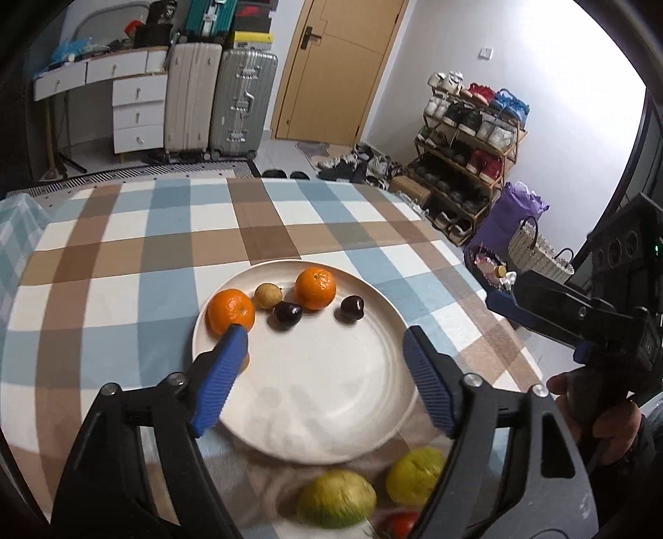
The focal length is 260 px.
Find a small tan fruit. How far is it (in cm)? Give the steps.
Position in the image: (267, 295)
Opposite edges: (257, 286), (276, 304)
Size in pixels = √((276 − 257)² + (304 − 286)²) = 26 px
True size ≈ 2.7 cm
Distance from the camera = focal length × true size ÷ size in pixels = 260 × 2.7 ÷ 26 = 27.0 cm
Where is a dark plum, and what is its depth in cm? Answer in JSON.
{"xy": [287, 313], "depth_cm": 25.3}
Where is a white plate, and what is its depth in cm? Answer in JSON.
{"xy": [385, 419], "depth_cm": 19.9}
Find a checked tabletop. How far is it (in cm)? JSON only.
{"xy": [124, 265], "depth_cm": 25.4}
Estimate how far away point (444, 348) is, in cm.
30.4
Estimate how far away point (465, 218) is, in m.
1.657
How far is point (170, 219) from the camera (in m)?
0.342
